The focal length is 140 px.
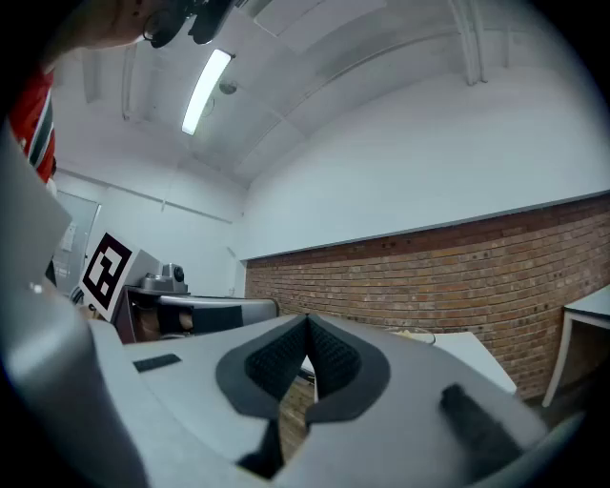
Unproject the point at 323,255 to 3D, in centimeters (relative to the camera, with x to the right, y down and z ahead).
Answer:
(17.7, 13.0, 147.2)

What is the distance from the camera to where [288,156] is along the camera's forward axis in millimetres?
2147

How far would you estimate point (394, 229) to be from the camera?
3.034 ft

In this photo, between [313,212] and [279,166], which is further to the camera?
[279,166]

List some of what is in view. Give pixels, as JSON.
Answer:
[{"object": "lid", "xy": [413, 335]}]

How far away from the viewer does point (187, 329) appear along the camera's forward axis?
0.268 ft

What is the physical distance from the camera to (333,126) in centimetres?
159.6

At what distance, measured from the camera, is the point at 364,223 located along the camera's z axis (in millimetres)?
1087

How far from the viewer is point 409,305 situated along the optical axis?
855 mm

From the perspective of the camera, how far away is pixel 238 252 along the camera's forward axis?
2.559m

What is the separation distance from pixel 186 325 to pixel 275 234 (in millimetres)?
1811

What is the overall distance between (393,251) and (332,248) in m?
0.577

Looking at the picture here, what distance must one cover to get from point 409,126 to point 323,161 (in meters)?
0.975

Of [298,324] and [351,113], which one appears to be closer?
[298,324]

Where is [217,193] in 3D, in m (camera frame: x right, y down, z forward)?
(-1.737, -0.970, 2.477)

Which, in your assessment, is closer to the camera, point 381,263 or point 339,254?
point 381,263

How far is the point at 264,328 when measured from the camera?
7.8cm

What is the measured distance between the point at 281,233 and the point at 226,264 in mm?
1383
